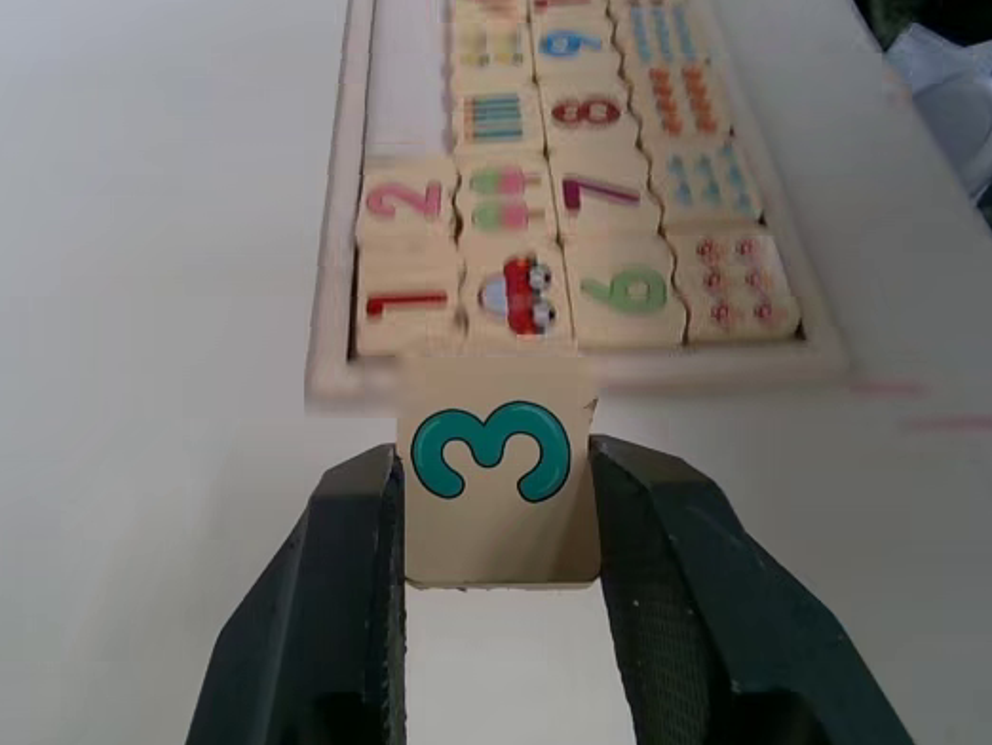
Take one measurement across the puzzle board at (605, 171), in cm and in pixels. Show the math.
Real span ≈ 13.0 cm
Edge pixels: (330, 181), (772, 166)
Span in pixels = √((772 − 330)² + (181 − 166)²) = 442 px
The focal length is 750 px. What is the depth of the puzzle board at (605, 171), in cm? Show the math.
Distance from the camera = focal length × real span / span in pixels = 750 × 13.0 / 442 = 22.1 cm
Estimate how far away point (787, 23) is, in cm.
25.7
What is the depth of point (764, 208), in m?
0.207
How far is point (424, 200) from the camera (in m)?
0.214
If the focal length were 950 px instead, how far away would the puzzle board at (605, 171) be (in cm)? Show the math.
Distance from the camera = focal length × real span / span in pixels = 950 × 13.0 / 442 = 27.9 cm
